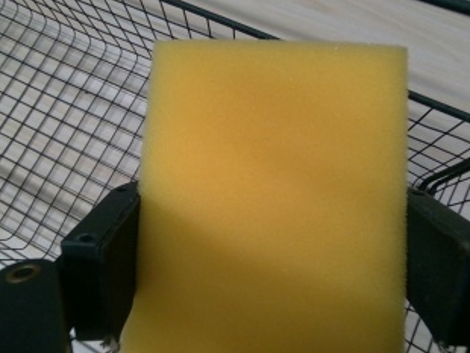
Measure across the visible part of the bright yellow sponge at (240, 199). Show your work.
Real size ≈ 6.5 cm
Endpoints: (142, 198), (404, 201)
Size in pixels = √((404 - 142)² + (201 - 198)²) = 262 px
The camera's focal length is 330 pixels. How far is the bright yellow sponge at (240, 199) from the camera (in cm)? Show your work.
Distance = focal length × real size / size in pixels = 330 × 6.5 / 262 = 8.2 cm
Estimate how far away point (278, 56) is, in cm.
8.2
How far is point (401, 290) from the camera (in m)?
0.08
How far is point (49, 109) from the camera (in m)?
0.23
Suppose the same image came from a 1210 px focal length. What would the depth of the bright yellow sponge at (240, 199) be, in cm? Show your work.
Distance = focal length × real size / size in pixels = 1210 × 6.5 / 262 = 30.0 cm
